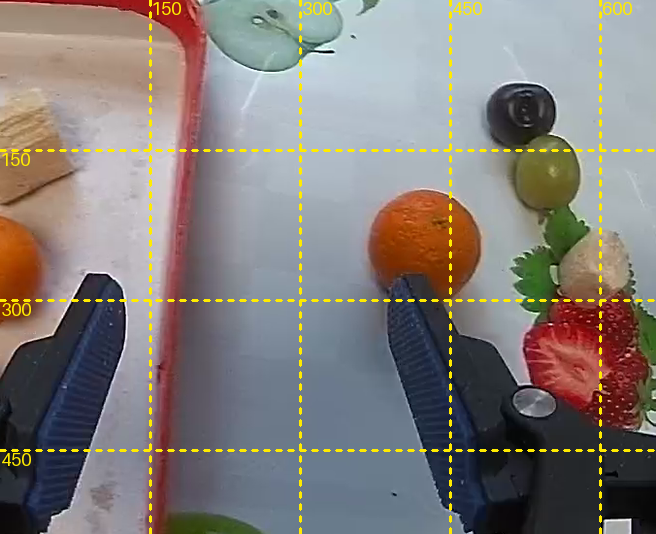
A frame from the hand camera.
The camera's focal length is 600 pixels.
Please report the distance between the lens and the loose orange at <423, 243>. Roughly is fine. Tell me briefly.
Around 18 cm.
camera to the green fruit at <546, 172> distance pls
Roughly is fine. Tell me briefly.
Maybe 21 cm.
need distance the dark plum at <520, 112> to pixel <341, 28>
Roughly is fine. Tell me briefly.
Roughly 9 cm.
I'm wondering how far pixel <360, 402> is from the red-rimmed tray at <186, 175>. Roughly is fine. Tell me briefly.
That's roughly 9 cm.
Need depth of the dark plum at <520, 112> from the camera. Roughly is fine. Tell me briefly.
Estimated at 21 cm.
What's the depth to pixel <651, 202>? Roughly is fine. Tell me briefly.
The depth is 24 cm.
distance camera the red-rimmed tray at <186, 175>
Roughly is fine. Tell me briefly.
Maybe 17 cm.
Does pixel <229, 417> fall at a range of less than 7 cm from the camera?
No.
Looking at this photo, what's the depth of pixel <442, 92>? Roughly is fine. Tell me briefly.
I'd say 24 cm.
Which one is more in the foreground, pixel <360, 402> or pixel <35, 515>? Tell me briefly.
Pixel <35, 515> is the nearer one.
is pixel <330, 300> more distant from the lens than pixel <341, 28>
No.
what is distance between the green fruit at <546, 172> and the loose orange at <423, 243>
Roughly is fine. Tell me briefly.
Roughly 6 cm.
